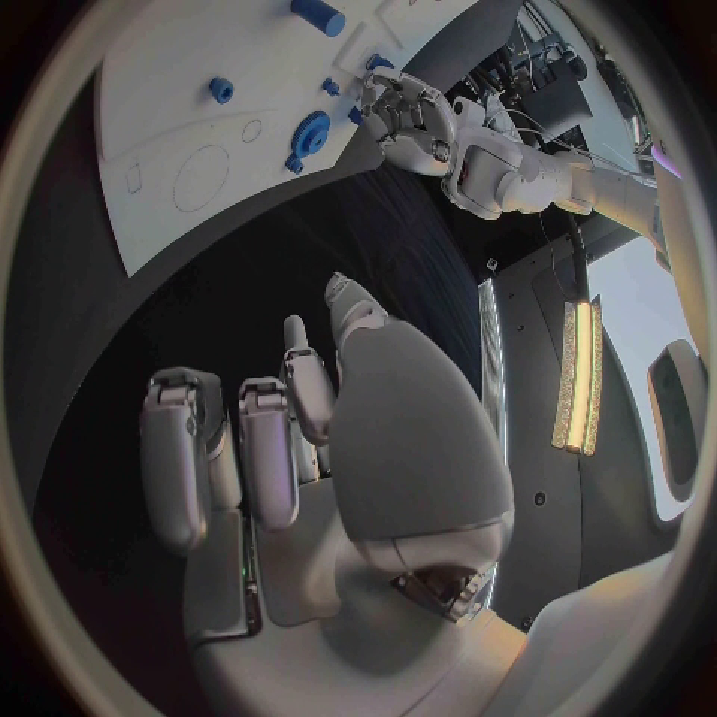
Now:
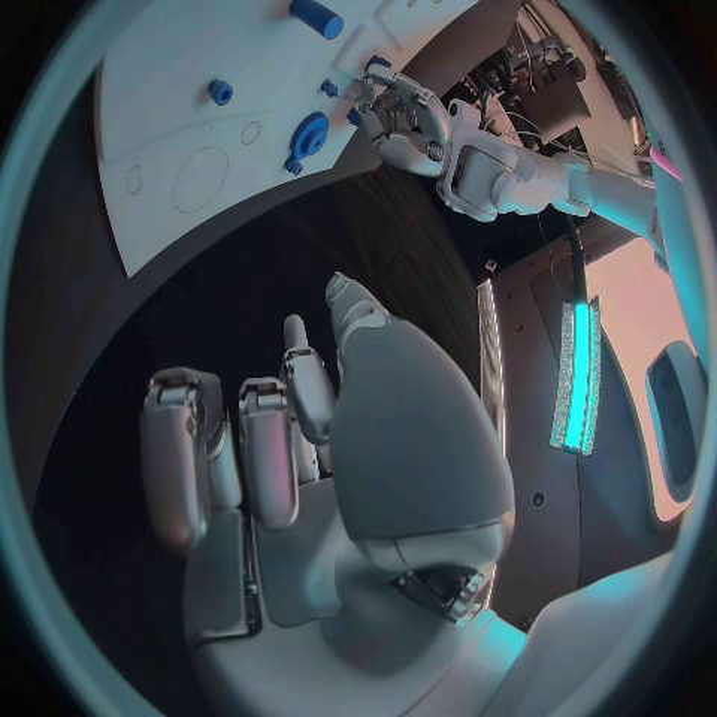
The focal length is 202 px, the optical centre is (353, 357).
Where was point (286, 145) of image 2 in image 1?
[287, 144]
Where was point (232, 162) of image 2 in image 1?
[232, 160]
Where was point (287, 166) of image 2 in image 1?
[288, 165]
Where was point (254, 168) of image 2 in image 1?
[255, 166]
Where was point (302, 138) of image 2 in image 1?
[303, 136]
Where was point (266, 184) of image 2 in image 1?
[267, 183]
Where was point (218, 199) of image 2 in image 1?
[219, 198]
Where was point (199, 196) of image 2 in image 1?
[199, 195]
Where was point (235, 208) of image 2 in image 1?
[236, 207]
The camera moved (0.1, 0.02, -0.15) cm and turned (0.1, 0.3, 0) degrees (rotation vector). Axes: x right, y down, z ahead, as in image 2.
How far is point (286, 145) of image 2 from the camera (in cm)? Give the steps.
Same point in image 1: (287, 144)
Lens distortion: too large to triangulate
Estimated depth ~ 19.7 cm
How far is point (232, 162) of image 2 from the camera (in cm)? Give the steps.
Same point in image 1: (232, 160)
Lens distortion: too large to triangulate
Estimated depth ~ 15.0 cm
